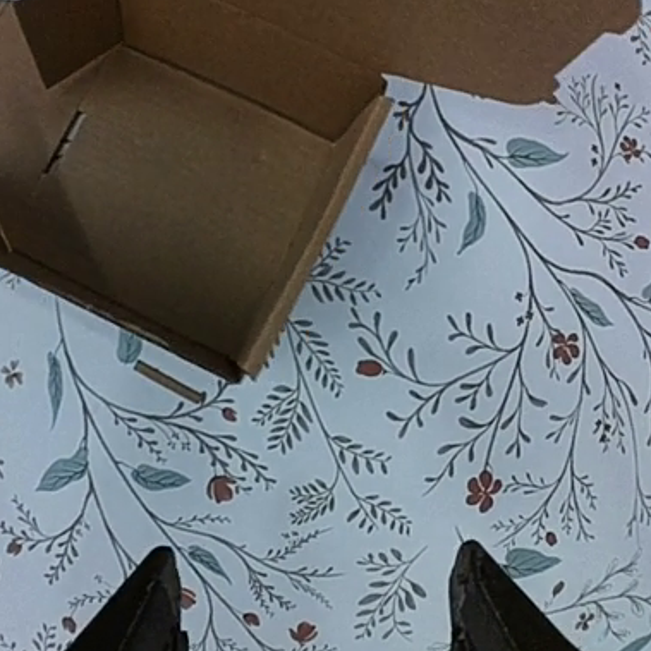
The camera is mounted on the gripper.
Prompt: If a hook dragged the box at pixel [143, 136] horizontally until it reached the nearer side edge of the picture, would it move left or right?
[A] left [B] right
Response: A

Prompt: Suppose the photo fades out column by column, beginning on the left. Is the floral cloth at pixel [567, 344] gone before the middle of the picture?
[A] no [B] yes
Response: A

